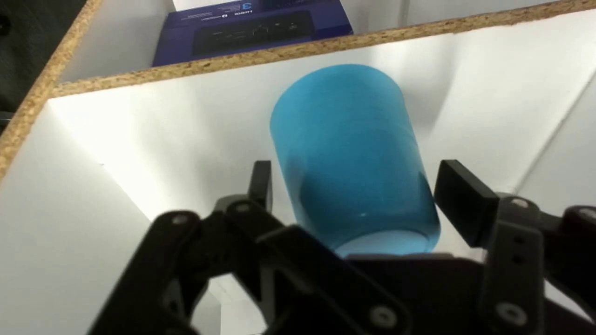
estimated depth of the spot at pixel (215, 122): 20 cm.
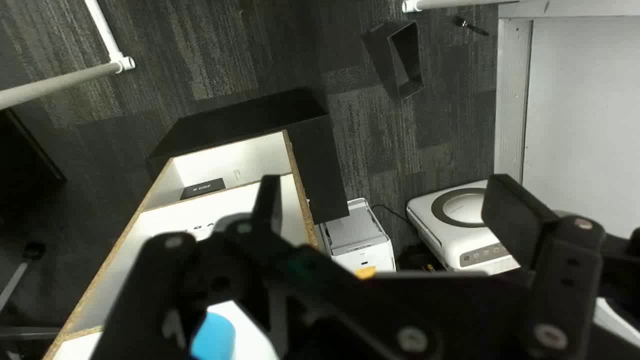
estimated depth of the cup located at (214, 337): 40 cm.
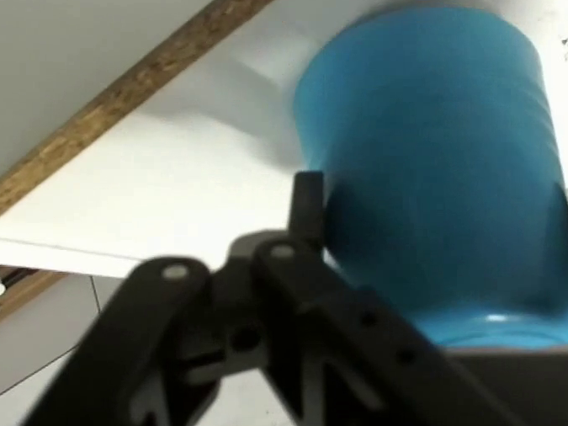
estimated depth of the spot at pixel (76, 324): 143 cm.
